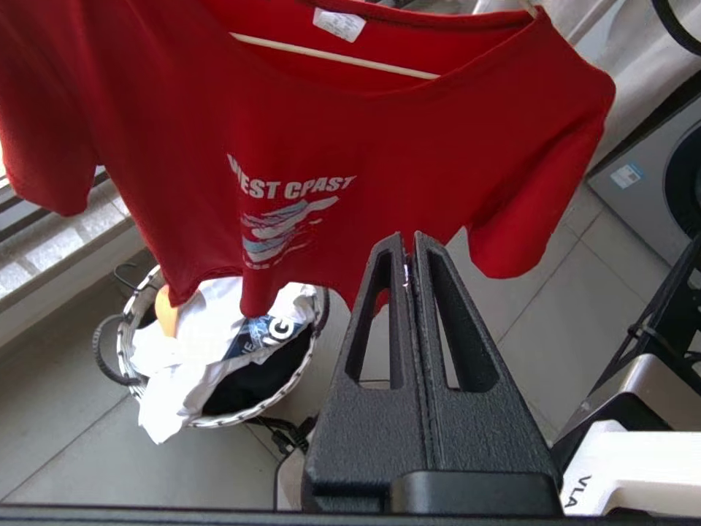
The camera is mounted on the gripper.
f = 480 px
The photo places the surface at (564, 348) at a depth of 61.5 in.
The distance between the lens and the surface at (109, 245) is 43.1 in.
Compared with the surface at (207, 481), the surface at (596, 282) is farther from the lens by 21.0 in.
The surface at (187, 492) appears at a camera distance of 44.7 in.
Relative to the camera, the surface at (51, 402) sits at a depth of 44.7 in.
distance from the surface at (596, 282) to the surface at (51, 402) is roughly 67.7 in
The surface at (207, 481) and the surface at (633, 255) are 65.7 in apart.
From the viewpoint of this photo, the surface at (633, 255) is 70.1 in away.
